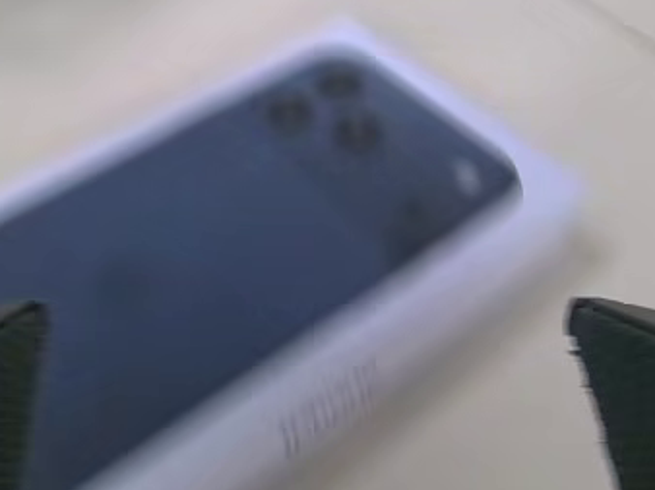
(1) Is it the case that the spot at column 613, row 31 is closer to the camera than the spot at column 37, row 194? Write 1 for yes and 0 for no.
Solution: 0
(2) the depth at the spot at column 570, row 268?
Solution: Roughly 8.1 inches
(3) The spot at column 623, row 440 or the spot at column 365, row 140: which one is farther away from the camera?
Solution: The spot at column 365, row 140
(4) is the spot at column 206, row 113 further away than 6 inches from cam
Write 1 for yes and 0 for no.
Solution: 1
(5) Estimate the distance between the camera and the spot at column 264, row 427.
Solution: Roughly 6.5 inches
